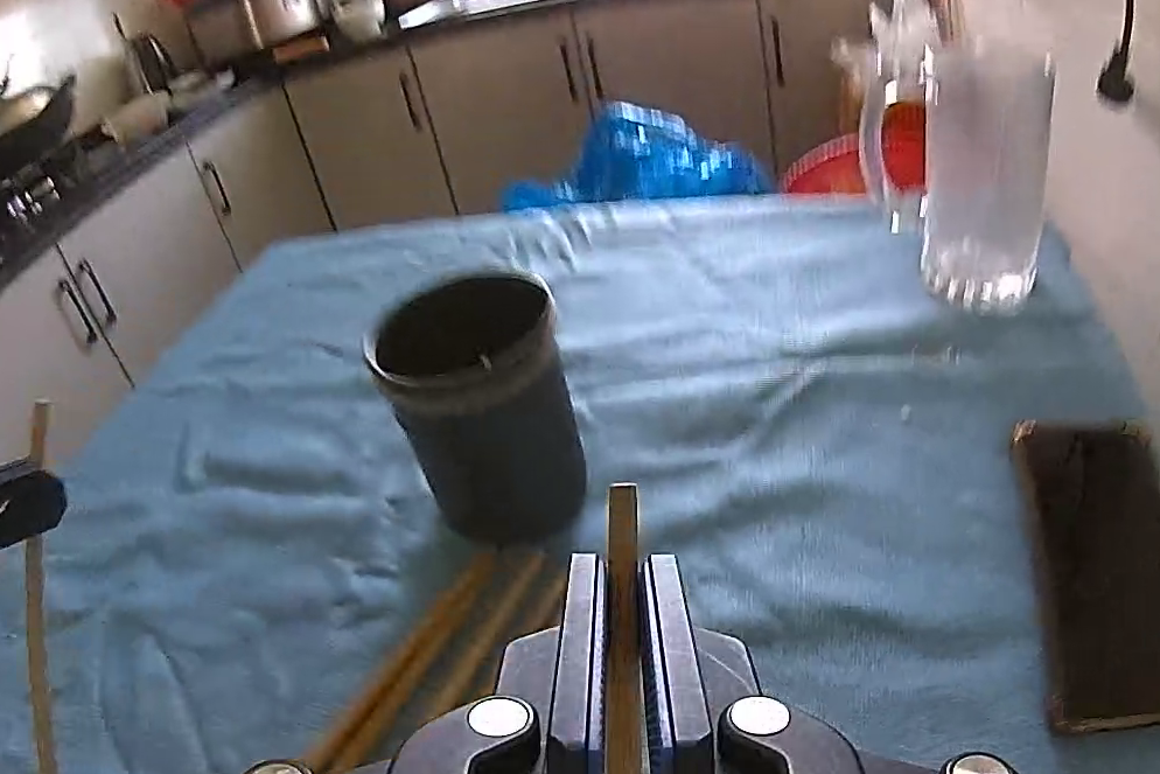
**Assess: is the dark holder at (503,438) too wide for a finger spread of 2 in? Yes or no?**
Yes

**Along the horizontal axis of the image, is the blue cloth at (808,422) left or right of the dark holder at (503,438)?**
Right

